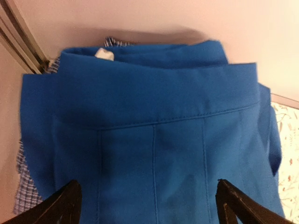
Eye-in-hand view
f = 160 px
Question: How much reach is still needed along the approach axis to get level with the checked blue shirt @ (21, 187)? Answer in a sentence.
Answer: The fingertips would draw level with the checked blue shirt @ (21, 187) after a forward move of 1.2 centimetres.

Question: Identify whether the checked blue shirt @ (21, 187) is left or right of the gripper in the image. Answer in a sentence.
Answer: The side of the gripper that the checked blue shirt @ (21, 187) is on is the left.

